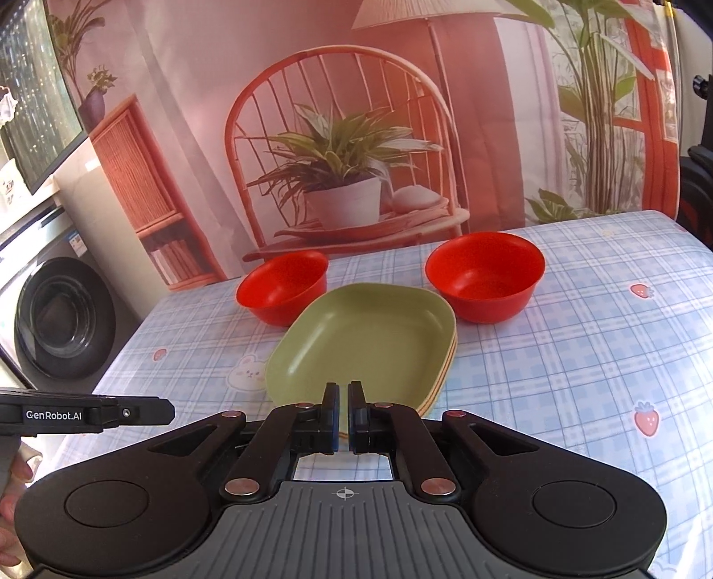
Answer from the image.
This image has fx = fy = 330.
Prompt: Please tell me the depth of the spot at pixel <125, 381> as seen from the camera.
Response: The spot at pixel <125, 381> sits about 0.405 m away.

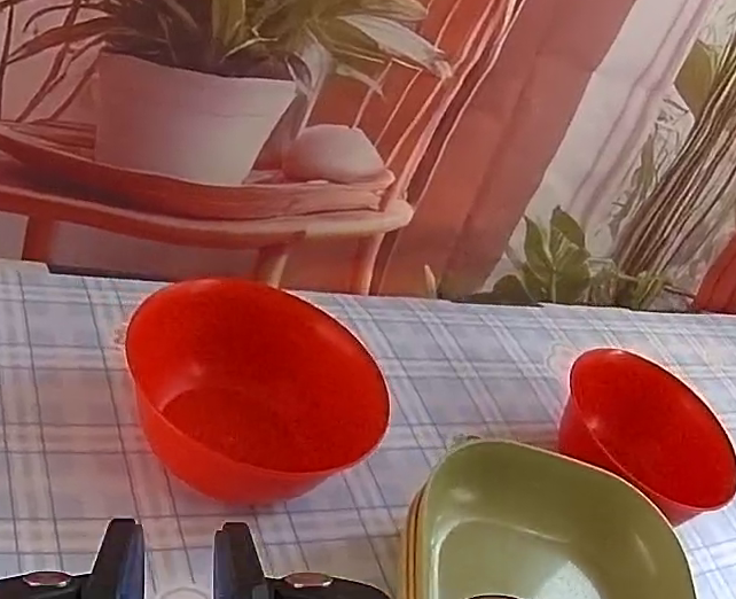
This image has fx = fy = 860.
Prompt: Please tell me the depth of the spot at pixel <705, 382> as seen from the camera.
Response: The spot at pixel <705, 382> sits about 0.612 m away.

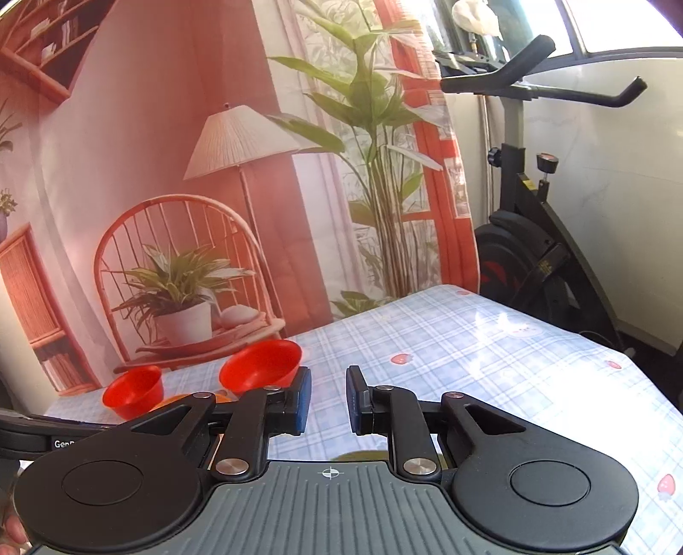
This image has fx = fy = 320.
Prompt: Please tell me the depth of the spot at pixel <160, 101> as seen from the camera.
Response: The spot at pixel <160, 101> sits about 0.494 m away.

